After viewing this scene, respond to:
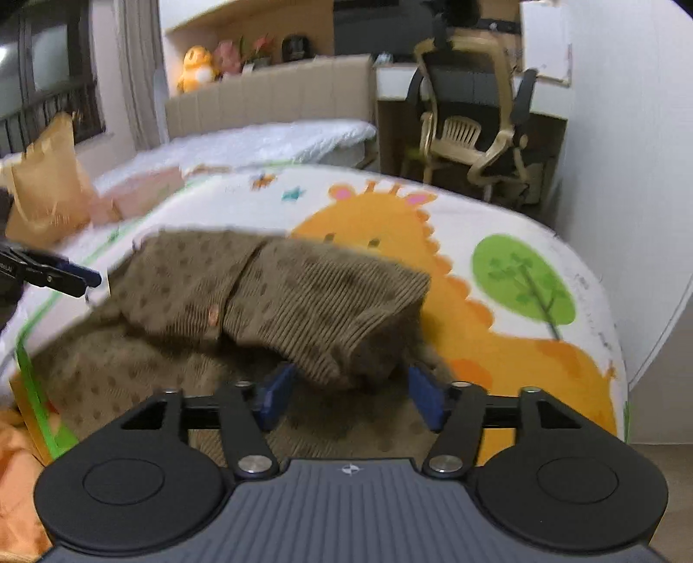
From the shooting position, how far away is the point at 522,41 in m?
1.012

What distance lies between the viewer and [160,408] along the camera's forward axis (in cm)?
7.8

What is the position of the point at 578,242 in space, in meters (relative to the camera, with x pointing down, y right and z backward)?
(-0.193, 0.835, -0.973)

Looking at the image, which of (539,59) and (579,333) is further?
(539,59)

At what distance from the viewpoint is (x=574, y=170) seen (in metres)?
1.022

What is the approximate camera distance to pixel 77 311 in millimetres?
325

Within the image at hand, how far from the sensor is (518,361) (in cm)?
23.8

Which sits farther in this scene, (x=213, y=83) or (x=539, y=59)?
(x=213, y=83)

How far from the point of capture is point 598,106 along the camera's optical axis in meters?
0.703

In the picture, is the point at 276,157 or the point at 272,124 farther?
the point at 272,124

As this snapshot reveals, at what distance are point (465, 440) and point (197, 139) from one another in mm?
1934

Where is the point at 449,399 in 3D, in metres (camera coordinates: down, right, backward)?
(0.032, 0.030, -0.095)

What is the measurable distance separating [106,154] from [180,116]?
97.5 cm

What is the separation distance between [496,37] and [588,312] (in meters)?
1.812

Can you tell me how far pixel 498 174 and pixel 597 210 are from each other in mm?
410

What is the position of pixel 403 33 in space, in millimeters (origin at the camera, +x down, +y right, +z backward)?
(-1383, 274, -1288)

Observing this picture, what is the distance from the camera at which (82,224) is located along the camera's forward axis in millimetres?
626

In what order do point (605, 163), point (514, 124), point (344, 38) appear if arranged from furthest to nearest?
point (344, 38), point (514, 124), point (605, 163)

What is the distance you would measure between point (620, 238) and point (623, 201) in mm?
101

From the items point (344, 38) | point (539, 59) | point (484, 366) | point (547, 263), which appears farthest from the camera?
point (344, 38)

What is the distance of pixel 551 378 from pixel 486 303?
3.89 inches

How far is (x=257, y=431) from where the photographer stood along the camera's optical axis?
0.228 ft

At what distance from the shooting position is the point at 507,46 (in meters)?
1.249
